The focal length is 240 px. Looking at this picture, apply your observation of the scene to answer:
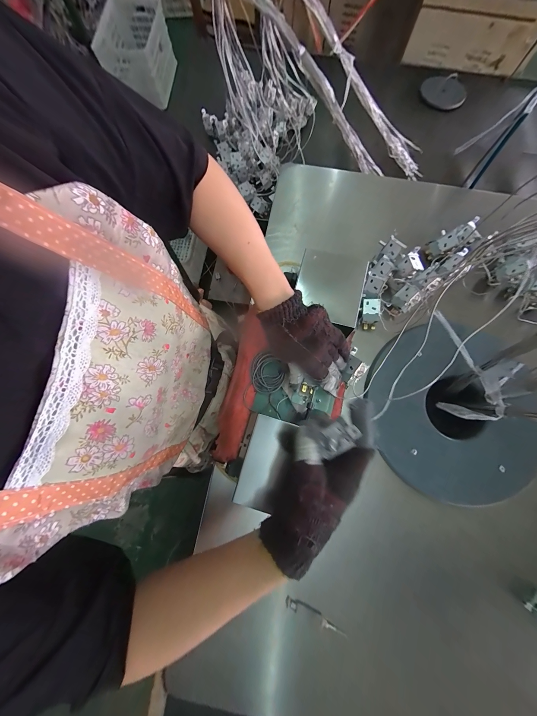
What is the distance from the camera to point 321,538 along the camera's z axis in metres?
0.234

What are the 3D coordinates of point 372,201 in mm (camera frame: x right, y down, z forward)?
(255, -384, 597)

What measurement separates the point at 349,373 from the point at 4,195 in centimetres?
40.7

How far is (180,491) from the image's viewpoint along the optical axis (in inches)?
50.34

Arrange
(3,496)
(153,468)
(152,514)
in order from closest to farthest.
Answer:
(3,496), (153,468), (152,514)

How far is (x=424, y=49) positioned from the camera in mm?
858

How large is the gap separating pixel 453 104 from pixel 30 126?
130.3 centimetres

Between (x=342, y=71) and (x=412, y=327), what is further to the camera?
(x=342, y=71)

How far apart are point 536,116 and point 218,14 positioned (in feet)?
3.508

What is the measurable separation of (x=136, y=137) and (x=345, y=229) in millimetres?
545

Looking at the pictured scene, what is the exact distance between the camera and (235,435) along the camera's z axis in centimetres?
43.0

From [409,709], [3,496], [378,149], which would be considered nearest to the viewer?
[3,496]

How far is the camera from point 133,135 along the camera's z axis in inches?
8.90

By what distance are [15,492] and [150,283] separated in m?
0.180

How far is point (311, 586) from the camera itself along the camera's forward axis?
1.311ft

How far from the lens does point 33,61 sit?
0.161 m

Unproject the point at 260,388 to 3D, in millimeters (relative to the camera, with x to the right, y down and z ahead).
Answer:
(-15, 56, 448)

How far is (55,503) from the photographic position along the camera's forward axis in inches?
7.28

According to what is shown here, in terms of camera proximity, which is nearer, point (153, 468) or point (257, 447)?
point (153, 468)

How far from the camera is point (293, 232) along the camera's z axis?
67.4 centimetres

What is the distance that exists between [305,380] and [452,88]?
4.087ft

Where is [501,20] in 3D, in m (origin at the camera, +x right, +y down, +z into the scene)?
(0.745, -1.079, 0.781)
